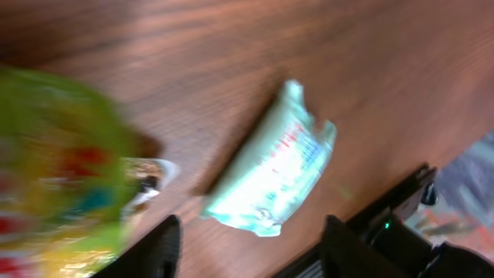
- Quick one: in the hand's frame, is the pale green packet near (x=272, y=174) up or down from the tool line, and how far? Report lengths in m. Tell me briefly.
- You'd move 0.036 meters down.
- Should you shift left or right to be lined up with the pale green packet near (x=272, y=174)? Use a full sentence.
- Relative to the gripper, the pale green packet near (x=272, y=174) is on the right.
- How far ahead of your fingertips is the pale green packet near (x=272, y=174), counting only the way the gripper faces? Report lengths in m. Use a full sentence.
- The axial distance from the jaws to the pale green packet near (x=272, y=174) is 0.089 meters.
